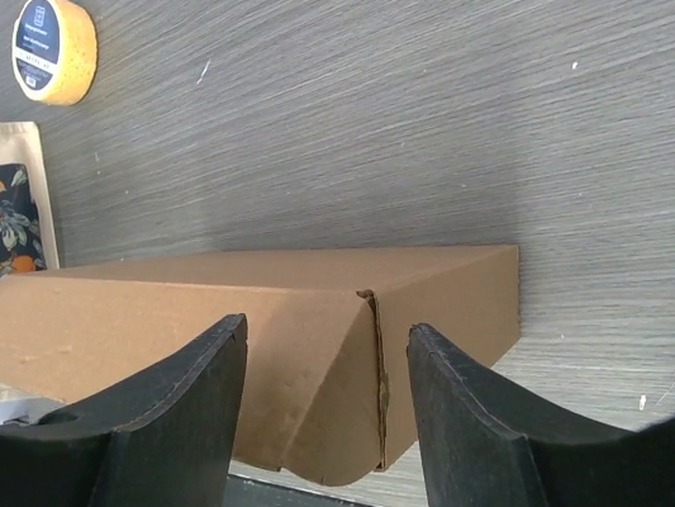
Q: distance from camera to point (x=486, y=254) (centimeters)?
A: ~25.8 centimeters
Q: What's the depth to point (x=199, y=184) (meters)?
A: ~0.461 meters
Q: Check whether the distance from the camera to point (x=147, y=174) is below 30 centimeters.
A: no
